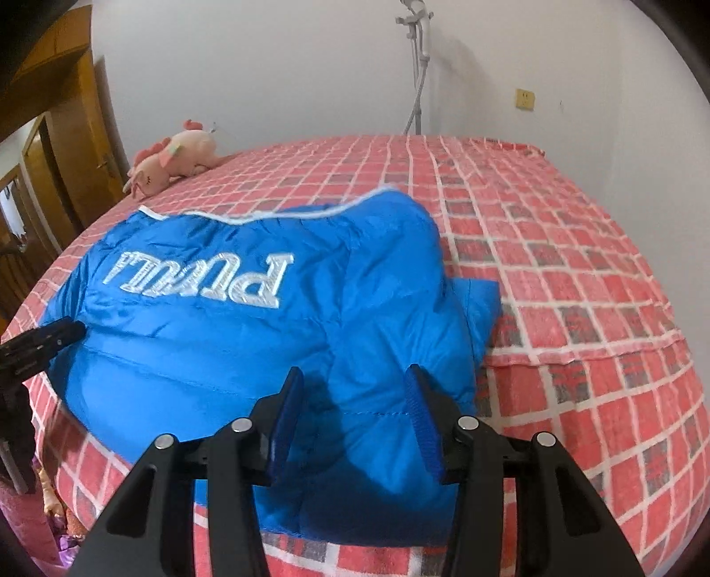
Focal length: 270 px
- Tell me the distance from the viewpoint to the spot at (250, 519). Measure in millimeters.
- 42 millimeters
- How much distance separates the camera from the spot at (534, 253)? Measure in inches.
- 10.0 inches
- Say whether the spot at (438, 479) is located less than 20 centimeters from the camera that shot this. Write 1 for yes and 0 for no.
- 1
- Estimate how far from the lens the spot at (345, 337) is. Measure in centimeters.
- 15.2 centimeters
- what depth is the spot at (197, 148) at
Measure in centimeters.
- 60.9 centimeters
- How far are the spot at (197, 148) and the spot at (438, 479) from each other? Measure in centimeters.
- 88.9 centimeters
